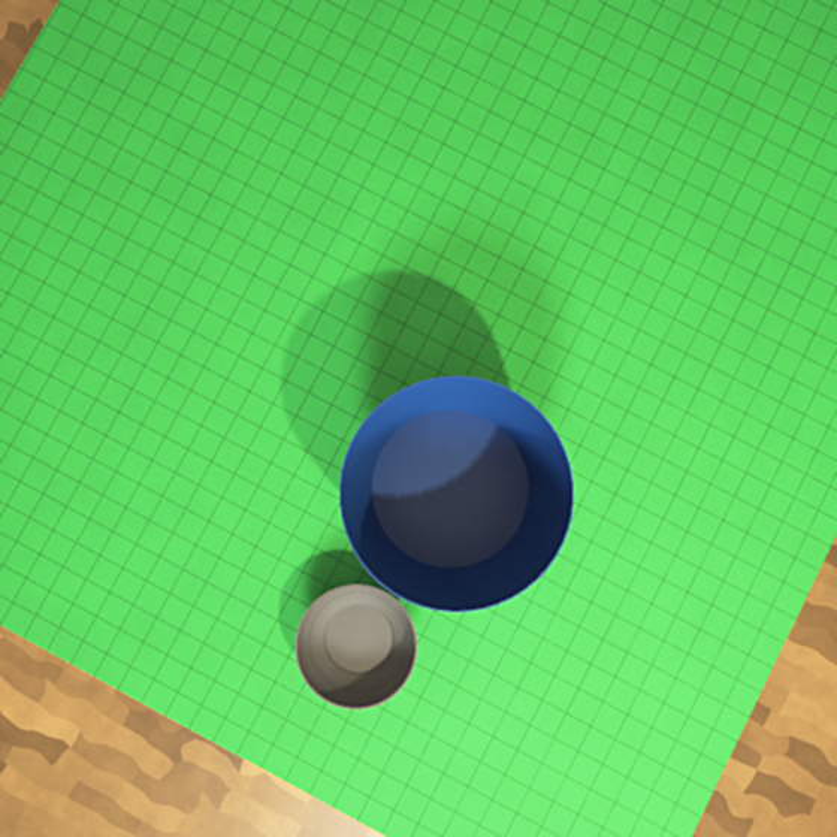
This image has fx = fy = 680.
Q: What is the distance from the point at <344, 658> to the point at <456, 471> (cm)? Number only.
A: 16.9
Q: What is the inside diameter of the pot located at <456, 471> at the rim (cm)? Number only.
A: 15.2
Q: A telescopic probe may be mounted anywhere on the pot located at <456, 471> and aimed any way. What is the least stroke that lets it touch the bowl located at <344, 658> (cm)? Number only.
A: 2.1
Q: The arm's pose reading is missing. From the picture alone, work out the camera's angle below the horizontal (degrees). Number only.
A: 86
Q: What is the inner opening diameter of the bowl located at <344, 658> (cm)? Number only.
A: 8.8
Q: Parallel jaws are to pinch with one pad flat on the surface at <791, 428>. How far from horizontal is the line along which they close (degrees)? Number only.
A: 90
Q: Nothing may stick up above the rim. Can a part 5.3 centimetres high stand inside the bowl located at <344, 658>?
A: nope
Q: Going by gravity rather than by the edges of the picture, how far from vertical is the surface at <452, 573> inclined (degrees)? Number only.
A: 16
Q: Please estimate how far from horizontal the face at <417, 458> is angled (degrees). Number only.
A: 0
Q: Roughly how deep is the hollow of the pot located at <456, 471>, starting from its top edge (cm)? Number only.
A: 9.1
